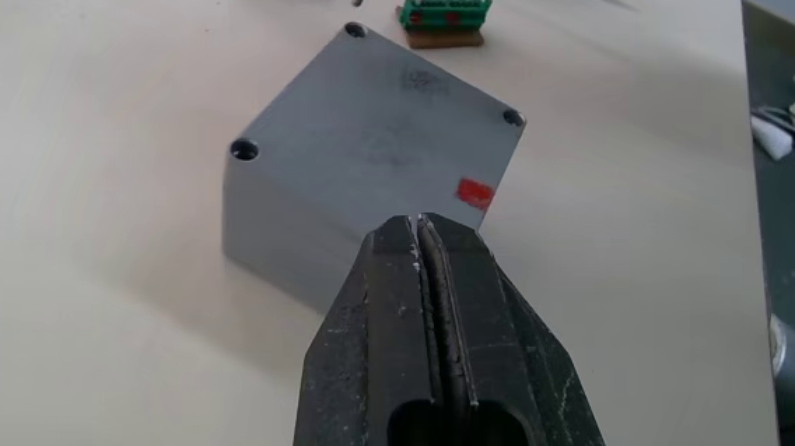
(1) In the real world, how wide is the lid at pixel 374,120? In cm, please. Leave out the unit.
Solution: 6.8
